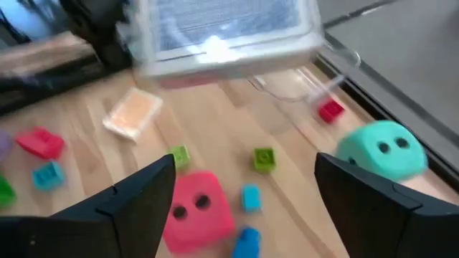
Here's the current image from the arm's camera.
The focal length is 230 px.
Prompt: How long is the red block at (40, 142) in reality?
Response: 6.7 cm

Prompt: How wide must the gripper open to fit around the red block at (40, 142)?
Response: 4.3 cm

Prompt: depth from camera for the red die at (199, 224)
Response: 25.6 cm

